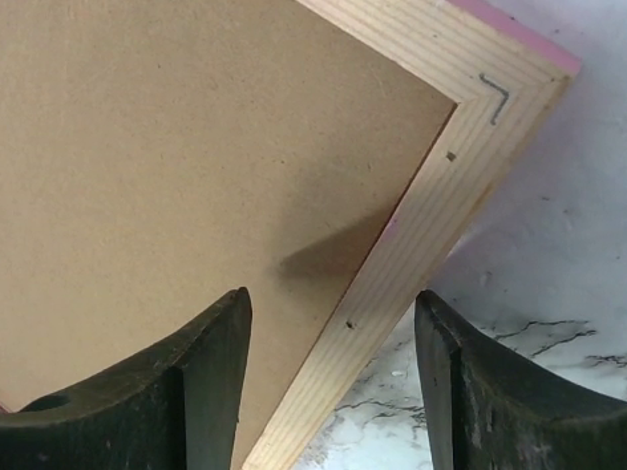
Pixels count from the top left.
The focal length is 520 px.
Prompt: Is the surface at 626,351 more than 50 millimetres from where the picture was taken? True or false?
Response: True.

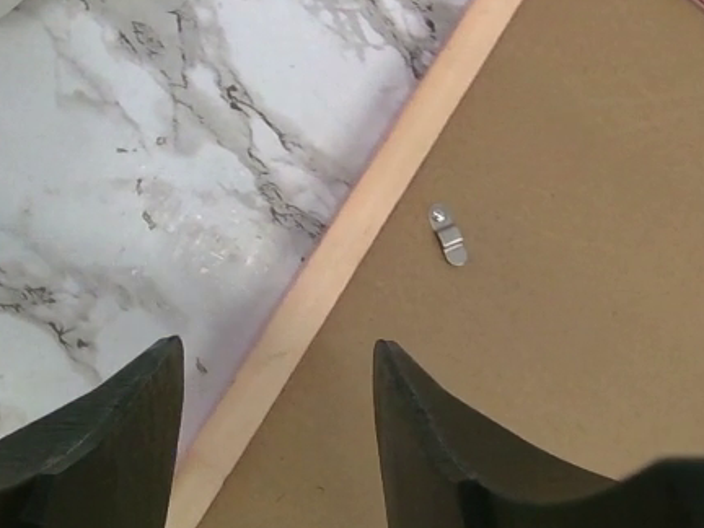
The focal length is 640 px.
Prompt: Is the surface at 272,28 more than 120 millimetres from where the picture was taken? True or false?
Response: True.

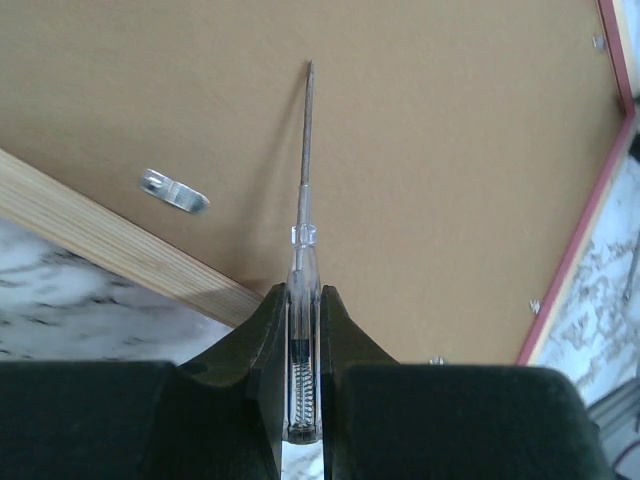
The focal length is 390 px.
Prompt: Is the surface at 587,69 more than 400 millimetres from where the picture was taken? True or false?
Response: False.

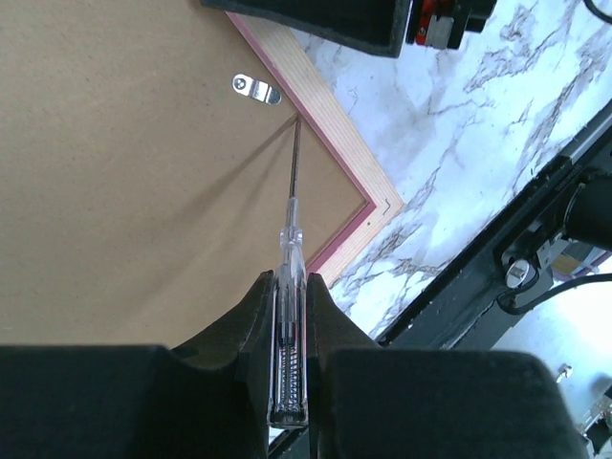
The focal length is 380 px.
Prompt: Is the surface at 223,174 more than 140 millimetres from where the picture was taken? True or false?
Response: True.

